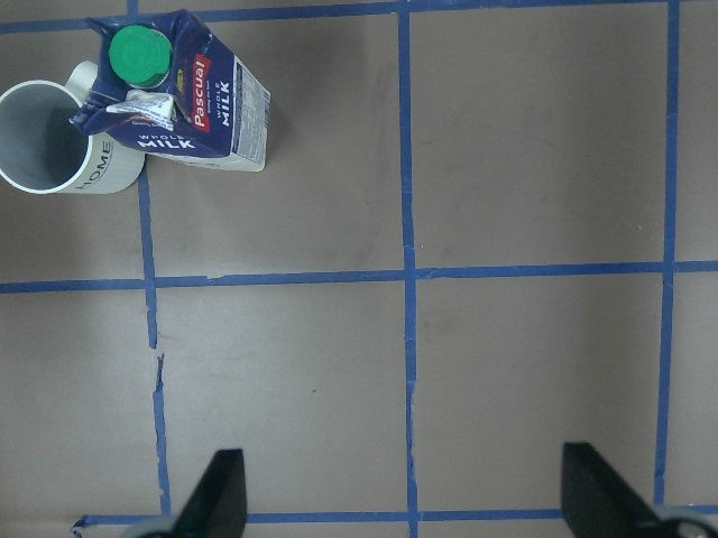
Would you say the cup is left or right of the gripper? The answer is left.
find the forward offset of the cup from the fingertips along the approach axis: Roughly 30.5 centimeters.
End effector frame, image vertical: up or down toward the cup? Head up to aim at the cup.
